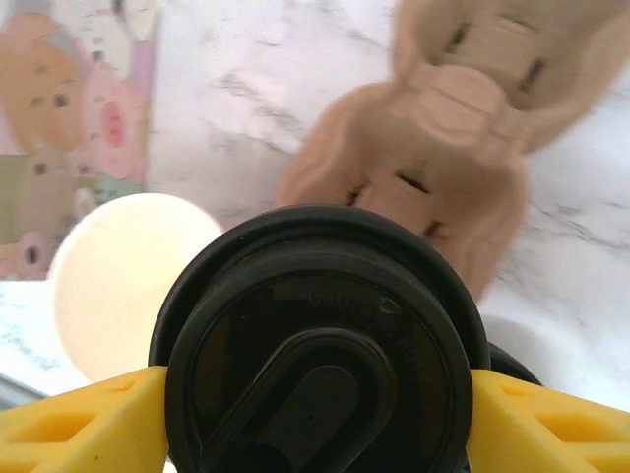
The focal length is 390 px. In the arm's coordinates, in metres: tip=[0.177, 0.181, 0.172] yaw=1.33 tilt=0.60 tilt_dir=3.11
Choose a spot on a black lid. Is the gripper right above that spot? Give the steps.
Black lid: at (320, 297)
Going straight down, the gripper lands at: (316, 387)
Offset right in the picture ≈ 0.002 m
Offset up in the picture ≈ 0.021 m
Picture right, in the arm's axes = (cos(yaw), sin(yaw)) = (cos(1.33), sin(1.33)) = (0.238, 0.971)
Picture up, in the arm's axes = (-sin(yaw), cos(yaw)) = (-0.971, 0.238)
Move = offset right · picture right + offset up · picture up = 0.002 · (0.238, 0.971) + 0.021 · (-0.971, 0.238) = (-0.020, 0.007) m
Goal = tip + move = (0.177, 0.181) + (-0.020, 0.007) = (0.157, 0.188) m
Length of the move = √((-0.020)² + 0.007²) = 0.021 m
Lined up (within 0.02 m)? 0.021 ≥ 0.02, so no
